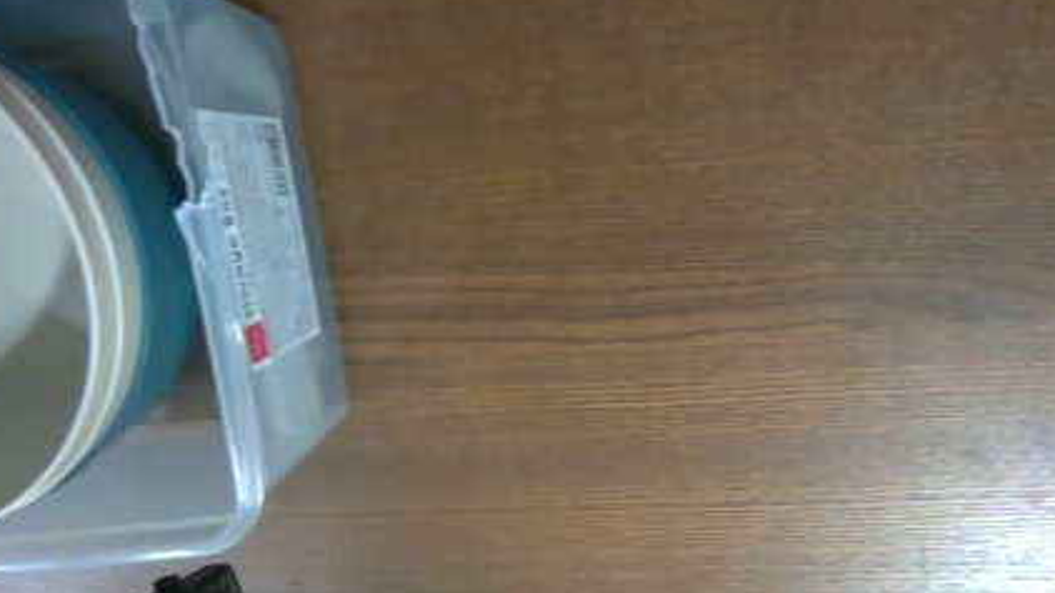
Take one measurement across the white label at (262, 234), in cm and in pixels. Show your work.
Actual size ≈ 7.9 cm
Edges: (237, 115), (287, 351)
Size in the image = √((287 - 237)² + (351 - 115)²) = 241 px
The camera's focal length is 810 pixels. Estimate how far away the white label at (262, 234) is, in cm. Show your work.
Distance = focal length · actual size / size in the image = 810 · 7.9 / 241 = 26.6 cm
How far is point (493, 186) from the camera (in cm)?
32.0
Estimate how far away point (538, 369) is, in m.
0.33
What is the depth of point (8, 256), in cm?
31.2
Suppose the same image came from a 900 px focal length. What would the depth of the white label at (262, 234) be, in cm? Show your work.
Distance = focal length · actual size / size in the image = 900 · 7.9 / 241 = 29.5 cm
